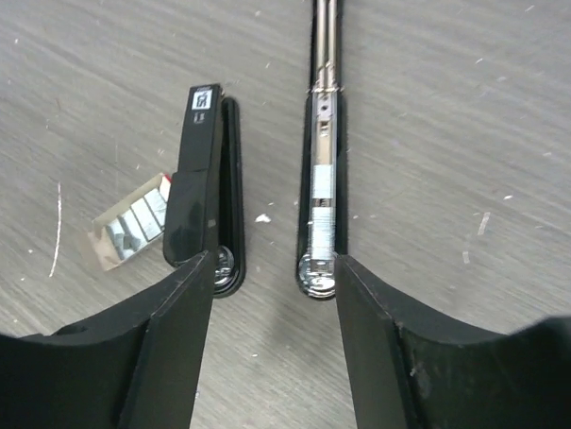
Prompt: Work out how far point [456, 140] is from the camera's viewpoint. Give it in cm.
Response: 26.9

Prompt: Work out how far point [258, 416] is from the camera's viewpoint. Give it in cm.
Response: 24.4

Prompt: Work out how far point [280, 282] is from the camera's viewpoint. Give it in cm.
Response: 26.3

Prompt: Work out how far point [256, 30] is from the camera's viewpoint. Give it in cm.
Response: 31.8

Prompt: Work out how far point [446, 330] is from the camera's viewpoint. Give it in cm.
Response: 7.3

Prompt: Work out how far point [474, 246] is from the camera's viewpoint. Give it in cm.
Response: 24.9

